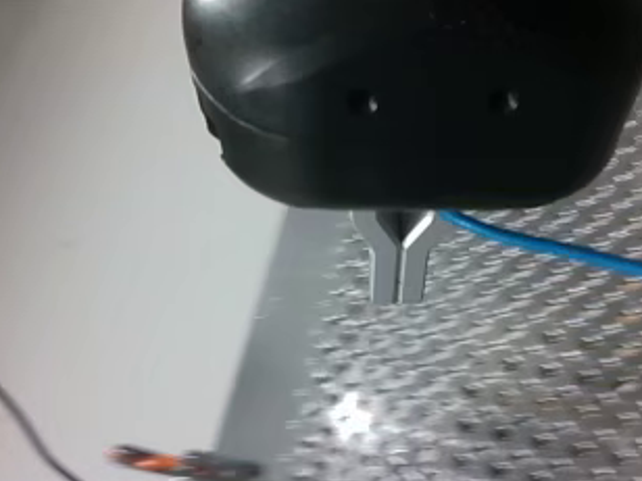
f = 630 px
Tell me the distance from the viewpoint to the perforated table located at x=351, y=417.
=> 37.7 centimeters.
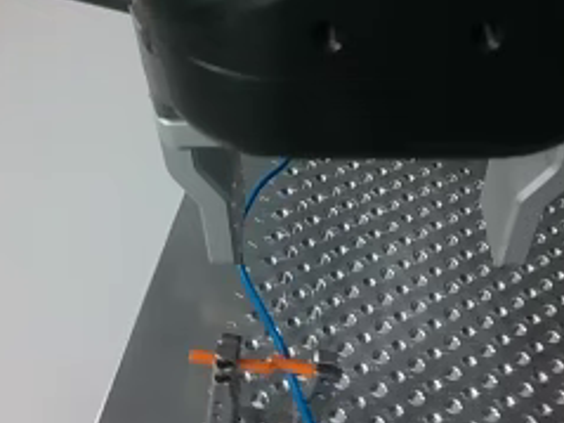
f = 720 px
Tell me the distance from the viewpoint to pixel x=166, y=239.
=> 44.6 centimeters.
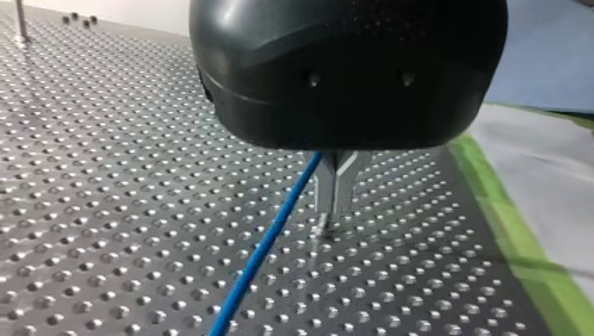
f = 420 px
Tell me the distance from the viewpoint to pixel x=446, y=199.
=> 41.2 centimeters.
